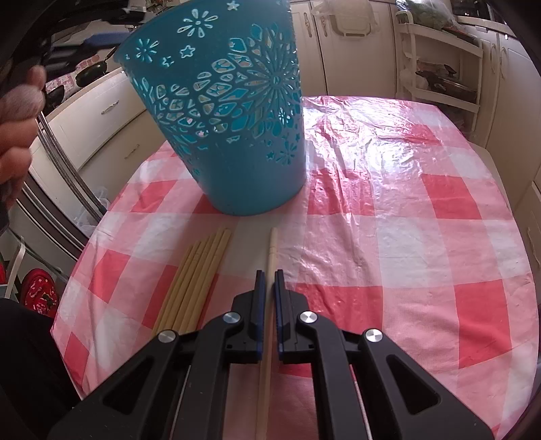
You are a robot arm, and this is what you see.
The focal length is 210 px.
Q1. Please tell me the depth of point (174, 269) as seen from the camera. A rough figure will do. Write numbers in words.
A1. One hundred fifty-five millimetres.

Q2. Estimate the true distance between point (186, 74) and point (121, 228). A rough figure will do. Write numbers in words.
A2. Two hundred ten millimetres.

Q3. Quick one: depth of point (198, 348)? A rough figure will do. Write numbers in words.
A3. Sixty-one millimetres.

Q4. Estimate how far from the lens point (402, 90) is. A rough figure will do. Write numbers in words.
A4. Six hundred sixty-two millimetres.

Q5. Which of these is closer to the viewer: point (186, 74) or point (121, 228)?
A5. Point (186, 74).

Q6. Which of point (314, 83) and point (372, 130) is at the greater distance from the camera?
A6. Point (314, 83).

